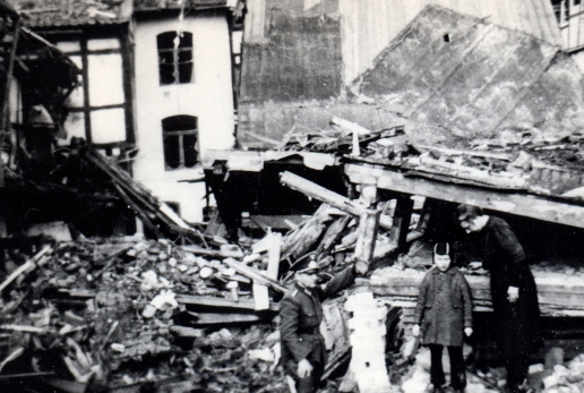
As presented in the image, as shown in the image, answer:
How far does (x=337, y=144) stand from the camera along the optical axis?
946 cm

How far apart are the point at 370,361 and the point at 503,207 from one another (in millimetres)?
2433

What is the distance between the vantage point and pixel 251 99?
12.7 metres

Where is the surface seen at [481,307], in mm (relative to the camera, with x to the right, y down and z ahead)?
(2225, 1298, 6460)

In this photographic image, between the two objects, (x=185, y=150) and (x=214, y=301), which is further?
(x=185, y=150)

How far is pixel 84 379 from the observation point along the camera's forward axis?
321 inches

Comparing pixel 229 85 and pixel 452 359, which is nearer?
pixel 452 359

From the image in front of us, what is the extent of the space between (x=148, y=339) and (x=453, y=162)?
559 centimetres

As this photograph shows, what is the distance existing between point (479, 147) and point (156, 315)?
20.9ft

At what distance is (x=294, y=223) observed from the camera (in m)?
12.1

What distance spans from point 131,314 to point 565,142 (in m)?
8.23

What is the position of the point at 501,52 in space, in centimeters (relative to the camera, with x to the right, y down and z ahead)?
(472, -323, 1213)

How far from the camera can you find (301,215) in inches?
484

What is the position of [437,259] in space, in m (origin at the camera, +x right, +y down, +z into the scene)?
(1.59, 0.69, 6.00)

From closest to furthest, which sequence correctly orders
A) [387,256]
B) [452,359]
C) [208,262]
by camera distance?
[452,359] → [387,256] → [208,262]

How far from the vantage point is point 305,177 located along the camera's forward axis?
419 inches

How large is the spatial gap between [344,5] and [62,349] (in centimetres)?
1055

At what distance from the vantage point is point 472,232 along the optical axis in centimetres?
629

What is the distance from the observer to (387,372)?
273 inches

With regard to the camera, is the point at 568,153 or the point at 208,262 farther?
the point at 208,262

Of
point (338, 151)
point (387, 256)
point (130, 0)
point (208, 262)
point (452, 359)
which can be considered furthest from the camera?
point (130, 0)

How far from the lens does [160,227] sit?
44.8ft

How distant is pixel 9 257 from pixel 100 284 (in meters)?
3.03
